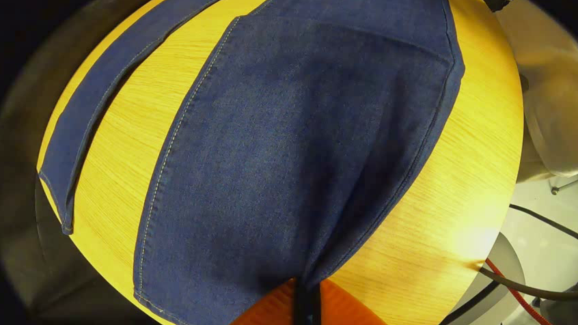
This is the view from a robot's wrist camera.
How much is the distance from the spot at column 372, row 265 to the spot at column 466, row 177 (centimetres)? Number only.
9.7
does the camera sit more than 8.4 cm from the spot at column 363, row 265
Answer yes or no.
Yes
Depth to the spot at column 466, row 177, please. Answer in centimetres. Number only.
11.5
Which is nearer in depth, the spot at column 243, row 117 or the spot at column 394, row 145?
spot at column 394, row 145
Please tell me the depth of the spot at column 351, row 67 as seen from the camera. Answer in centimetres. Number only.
13.5
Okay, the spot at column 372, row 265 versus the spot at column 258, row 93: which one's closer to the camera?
spot at column 372, row 265
